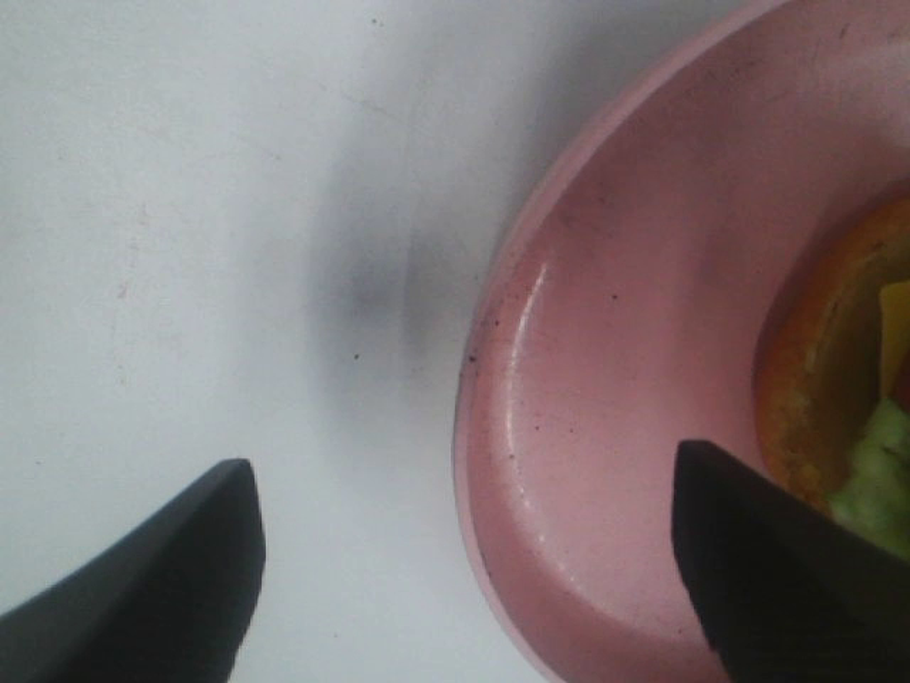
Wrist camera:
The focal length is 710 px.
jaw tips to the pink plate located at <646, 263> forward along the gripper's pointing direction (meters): 0.05
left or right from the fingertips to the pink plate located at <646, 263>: right
